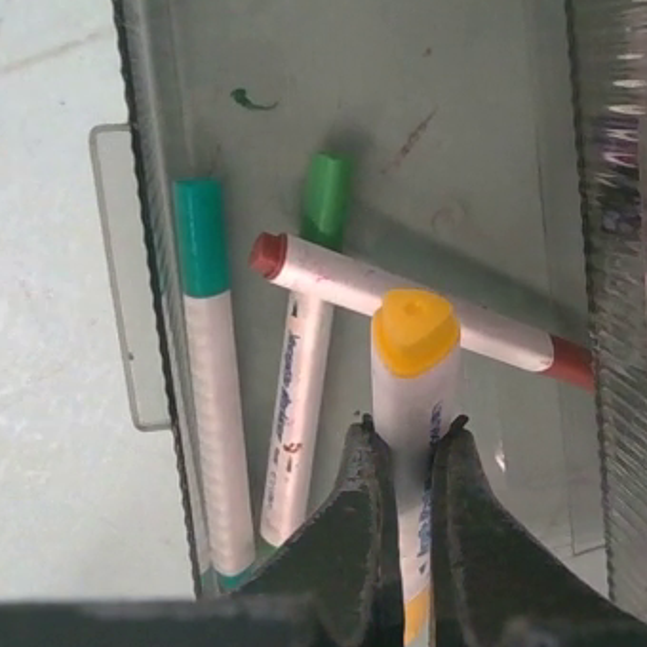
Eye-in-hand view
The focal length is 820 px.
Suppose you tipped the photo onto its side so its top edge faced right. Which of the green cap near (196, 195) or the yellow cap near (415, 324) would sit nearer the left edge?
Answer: the yellow cap
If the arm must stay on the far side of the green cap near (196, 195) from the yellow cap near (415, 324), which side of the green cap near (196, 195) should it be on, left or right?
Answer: left
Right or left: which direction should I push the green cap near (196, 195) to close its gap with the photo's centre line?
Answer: right
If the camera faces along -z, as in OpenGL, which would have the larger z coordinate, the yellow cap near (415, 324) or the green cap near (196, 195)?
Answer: the yellow cap
